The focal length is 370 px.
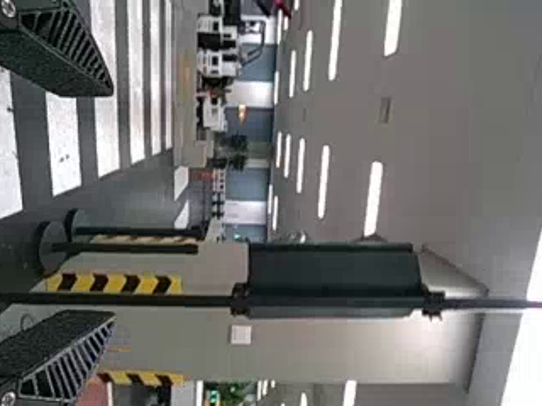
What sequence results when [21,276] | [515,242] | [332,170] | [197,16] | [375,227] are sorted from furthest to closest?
[197,16], [332,170], [375,227], [515,242], [21,276]

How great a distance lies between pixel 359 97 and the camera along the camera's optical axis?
4.824m

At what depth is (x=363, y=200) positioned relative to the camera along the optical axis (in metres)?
4.593

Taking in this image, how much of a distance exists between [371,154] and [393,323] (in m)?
2.419

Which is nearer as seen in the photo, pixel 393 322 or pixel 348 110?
pixel 393 322

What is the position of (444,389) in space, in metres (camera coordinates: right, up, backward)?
(1.252, -1.355, -2.716)

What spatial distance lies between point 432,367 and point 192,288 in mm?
1640

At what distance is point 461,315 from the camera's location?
2.398 meters

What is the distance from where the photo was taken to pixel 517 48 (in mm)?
2176

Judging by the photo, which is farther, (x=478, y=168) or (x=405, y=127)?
(x=405, y=127)

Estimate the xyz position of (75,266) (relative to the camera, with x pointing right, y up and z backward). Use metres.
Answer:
(-1.227, -0.398, -2.237)

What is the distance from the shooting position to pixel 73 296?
136.5cm

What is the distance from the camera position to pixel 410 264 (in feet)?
5.137

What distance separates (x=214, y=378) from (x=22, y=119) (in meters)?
1.869

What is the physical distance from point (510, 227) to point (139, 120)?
140.34 inches

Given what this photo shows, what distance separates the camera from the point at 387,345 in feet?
7.842

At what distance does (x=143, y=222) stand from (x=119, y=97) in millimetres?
1639

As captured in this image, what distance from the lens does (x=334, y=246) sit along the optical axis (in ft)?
5.162

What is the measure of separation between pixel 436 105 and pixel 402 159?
2.260 feet

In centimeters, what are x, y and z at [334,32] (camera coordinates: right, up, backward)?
(104.7, 283.2, -613.5)

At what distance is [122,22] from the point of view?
3.333 metres

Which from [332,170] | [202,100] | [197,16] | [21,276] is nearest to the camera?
[21,276]

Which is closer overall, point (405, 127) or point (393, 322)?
point (393, 322)
